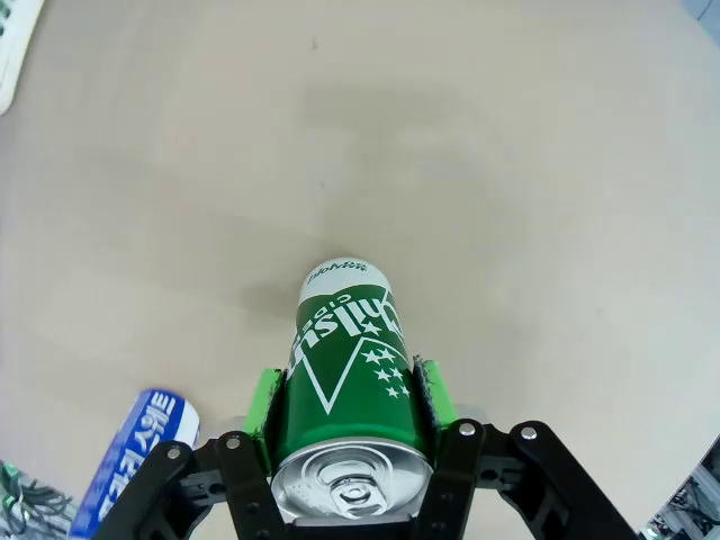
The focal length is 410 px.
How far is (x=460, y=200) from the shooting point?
0.227m

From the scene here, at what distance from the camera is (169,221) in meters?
0.214

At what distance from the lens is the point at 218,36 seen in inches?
7.21

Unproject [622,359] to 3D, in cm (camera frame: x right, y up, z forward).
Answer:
(22.0, -6.7, 28.3)

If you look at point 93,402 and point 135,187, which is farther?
point 93,402

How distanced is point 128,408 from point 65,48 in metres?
0.250

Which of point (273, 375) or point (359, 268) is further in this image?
point (359, 268)

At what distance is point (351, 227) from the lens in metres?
0.226

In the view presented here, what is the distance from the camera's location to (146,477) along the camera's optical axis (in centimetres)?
8.5

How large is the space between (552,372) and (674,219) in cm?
15.8

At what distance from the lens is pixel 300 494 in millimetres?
106

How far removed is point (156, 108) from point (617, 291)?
33.0 centimetres

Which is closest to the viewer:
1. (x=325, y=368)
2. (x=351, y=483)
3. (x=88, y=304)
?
(x=351, y=483)

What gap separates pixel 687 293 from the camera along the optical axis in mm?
271

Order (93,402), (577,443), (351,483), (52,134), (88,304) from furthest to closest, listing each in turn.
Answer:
(577,443)
(93,402)
(88,304)
(52,134)
(351,483)

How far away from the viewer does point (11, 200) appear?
0.638 feet

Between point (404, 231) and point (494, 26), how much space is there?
0.444 ft

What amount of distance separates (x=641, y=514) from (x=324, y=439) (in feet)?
1.890

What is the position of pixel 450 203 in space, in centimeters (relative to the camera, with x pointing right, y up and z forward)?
(5.3, 4.4, 22.7)

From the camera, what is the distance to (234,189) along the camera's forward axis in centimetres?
21.3

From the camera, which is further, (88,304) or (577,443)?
(577,443)

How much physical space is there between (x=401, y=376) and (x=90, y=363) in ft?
0.757

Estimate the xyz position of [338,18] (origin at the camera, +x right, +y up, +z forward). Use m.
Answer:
(-0.011, 0.141, 0.187)
